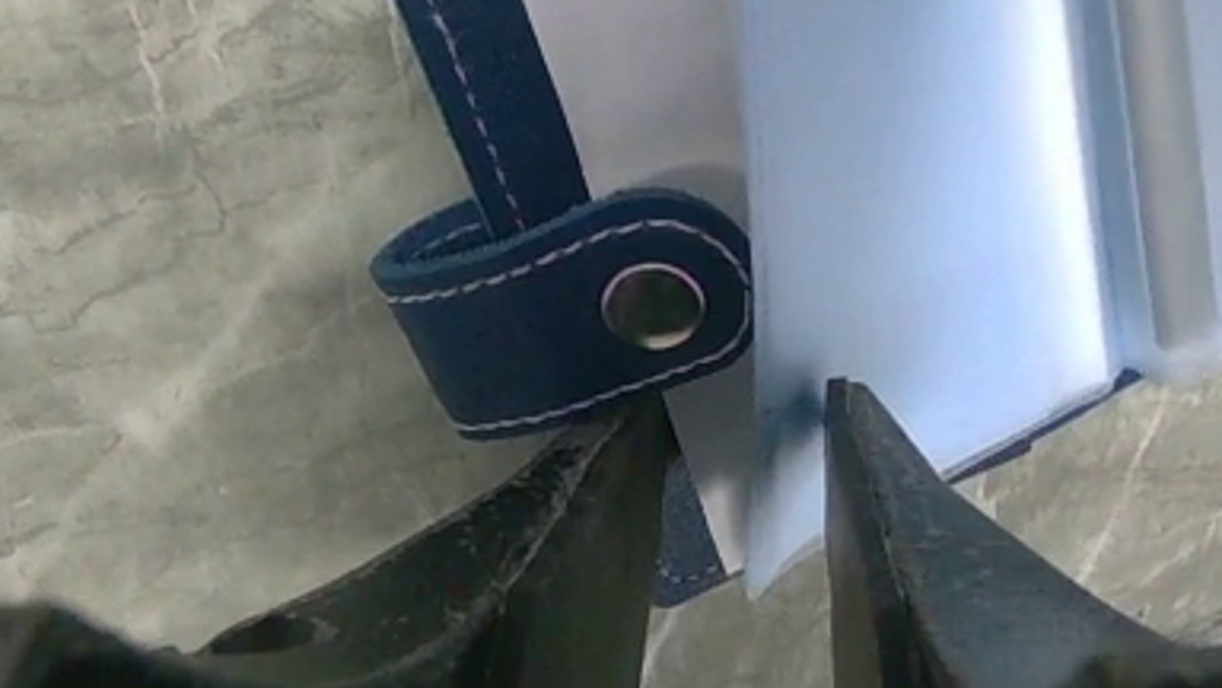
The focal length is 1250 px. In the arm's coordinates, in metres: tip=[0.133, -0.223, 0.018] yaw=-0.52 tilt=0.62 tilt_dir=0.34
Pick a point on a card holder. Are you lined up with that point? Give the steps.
Card holder: pixel (965, 14)
Going straight down, the gripper lands at: (797, 414)
Offset right in the picture ≈ 0.023 m
Offset up in the picture ≈ 0.045 m
Picture right, in the arm's axes = (cos(yaw), sin(yaw)) = (cos(-0.52), sin(-0.52)) = (0.868, -0.497)
Picture up, in the arm's axes = (-sin(yaw), cos(yaw)) = (0.497, 0.868)
Move = offset right × picture right + offset up × picture up = 0.023 × (0.868, -0.497) + 0.045 × (0.497, 0.868) = (0.042, 0.028) m
New position = tip + move = (0.133, -0.223) + (0.042, 0.028) = (0.175, -0.195) m
Distance to move = √(0.042² + 0.028²) = 0.050 m
Lined up (within 0.02 m)? 0.050 ≥ 0.02, so no
